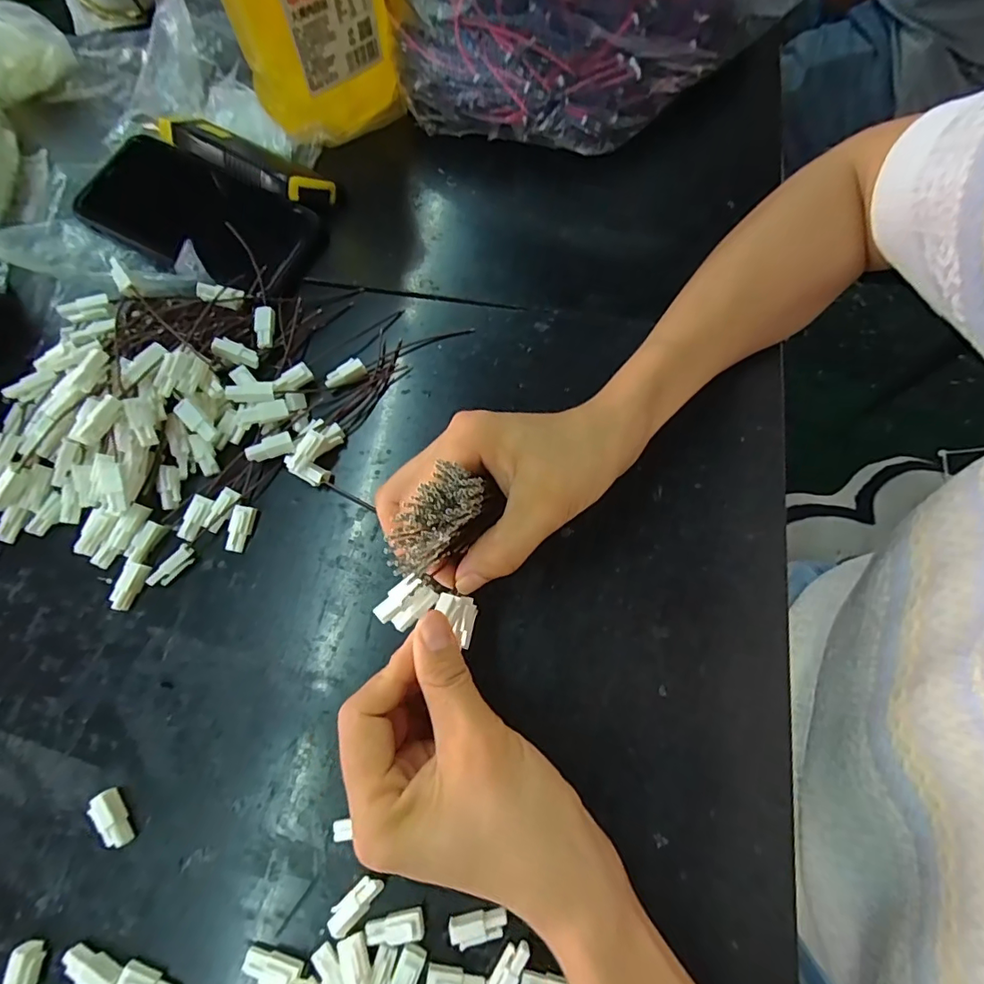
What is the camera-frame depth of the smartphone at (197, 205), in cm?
32.6
